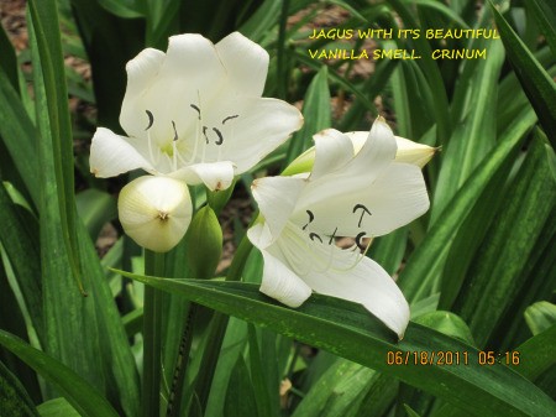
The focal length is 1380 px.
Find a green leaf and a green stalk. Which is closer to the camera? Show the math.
Green leaf: at (67, 260), depth ≈ 91.3 cm
Green stalk: at (219, 329), depth ≈ 78.2 cm
Comparison: 78.2 < 91.3
Answer: green stalk
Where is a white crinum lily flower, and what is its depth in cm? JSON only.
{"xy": [335, 215], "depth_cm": 74.8}
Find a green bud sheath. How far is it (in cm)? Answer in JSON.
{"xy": [204, 244], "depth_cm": 72.7}
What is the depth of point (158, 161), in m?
0.772
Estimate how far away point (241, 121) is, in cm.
77.9
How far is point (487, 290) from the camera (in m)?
0.932
